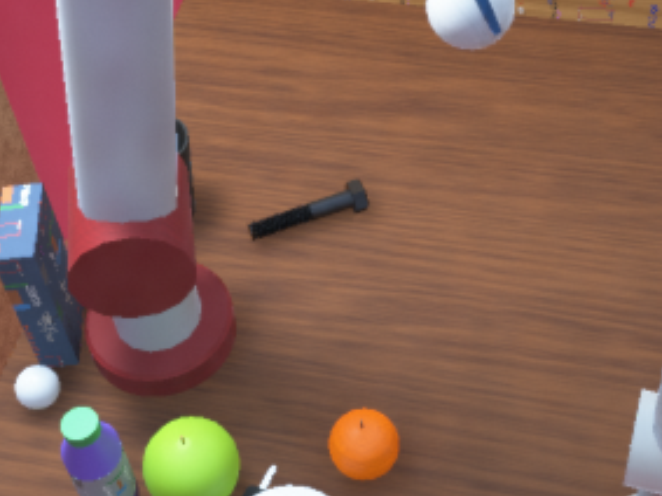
line length the bolt at (312, 211) to the ball at (36, 387) (m): 0.321
the bolt at (312, 211) vs the box at (38, 274) depth delta (m): 0.177
the ball at (36, 387) camera range (m): 1.122
the point at (345, 422) distance from lens (m): 1.055
camera depth of the point at (69, 333) (m): 1.148
d(the box at (38, 274), the point at (218, 471)) (m): 0.232
Euclidean distance the point at (188, 466) to the point at (40, 403) (m): 0.188
